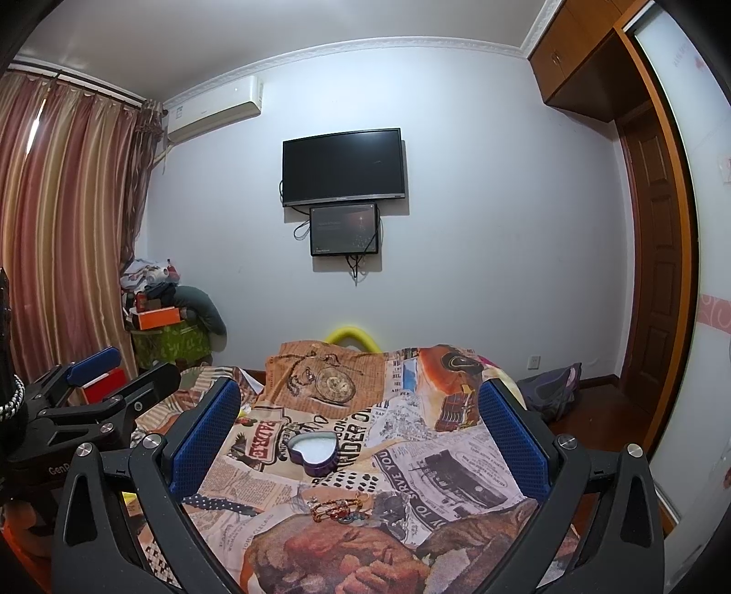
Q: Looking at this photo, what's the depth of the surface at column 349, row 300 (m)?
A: 1.71 m
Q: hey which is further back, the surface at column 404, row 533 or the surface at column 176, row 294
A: the surface at column 176, row 294
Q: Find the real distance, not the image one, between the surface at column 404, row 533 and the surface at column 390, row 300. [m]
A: 1.45 m
